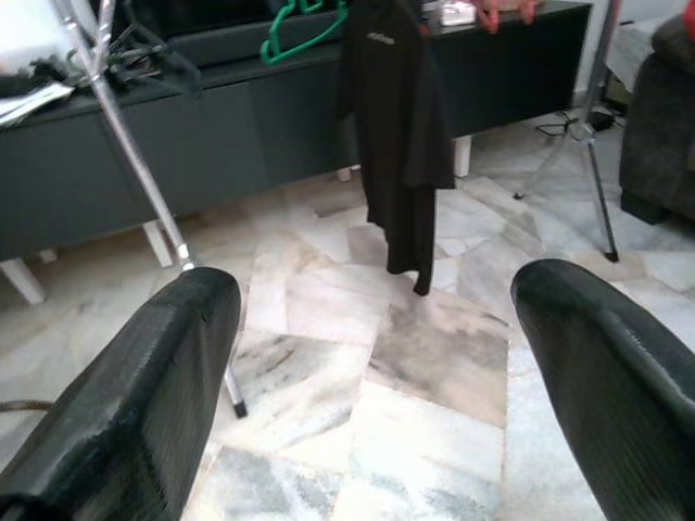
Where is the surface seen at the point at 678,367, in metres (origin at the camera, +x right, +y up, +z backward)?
(0.046, -0.015, -0.063)

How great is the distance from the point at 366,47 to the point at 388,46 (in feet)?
0.254

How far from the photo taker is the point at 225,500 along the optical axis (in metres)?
0.826

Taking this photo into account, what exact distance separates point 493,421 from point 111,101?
0.918 m

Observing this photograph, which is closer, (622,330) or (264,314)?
(622,330)

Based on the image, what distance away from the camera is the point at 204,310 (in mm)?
81

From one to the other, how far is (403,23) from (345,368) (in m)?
0.727

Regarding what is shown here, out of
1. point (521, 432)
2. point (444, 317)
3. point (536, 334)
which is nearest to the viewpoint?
point (536, 334)

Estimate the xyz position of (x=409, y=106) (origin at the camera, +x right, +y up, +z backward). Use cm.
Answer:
(11.0, 29.5, -84.2)

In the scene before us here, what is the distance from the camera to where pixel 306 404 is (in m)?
0.970

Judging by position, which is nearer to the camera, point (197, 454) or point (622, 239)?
point (197, 454)

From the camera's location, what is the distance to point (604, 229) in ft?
4.010

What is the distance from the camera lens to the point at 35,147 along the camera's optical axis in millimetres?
1027

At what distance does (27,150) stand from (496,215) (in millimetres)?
1324

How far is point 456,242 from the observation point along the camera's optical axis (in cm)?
137.8

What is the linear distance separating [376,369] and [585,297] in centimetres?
97.5

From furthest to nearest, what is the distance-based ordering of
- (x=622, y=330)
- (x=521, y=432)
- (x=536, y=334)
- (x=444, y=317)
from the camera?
(x=444, y=317) > (x=521, y=432) > (x=536, y=334) > (x=622, y=330)

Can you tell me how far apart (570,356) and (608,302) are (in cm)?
1.2

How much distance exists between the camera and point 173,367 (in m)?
0.068

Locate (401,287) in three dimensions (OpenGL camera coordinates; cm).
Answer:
(13.8, -7.2, -124.1)

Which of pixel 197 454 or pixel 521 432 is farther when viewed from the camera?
pixel 521 432

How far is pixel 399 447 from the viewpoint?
0.873 meters

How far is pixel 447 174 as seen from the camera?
83.2 cm
